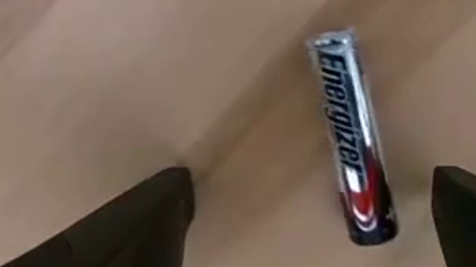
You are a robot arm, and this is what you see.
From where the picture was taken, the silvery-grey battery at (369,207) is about 8.8 cm away.
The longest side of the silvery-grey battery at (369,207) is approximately 3.6 cm.
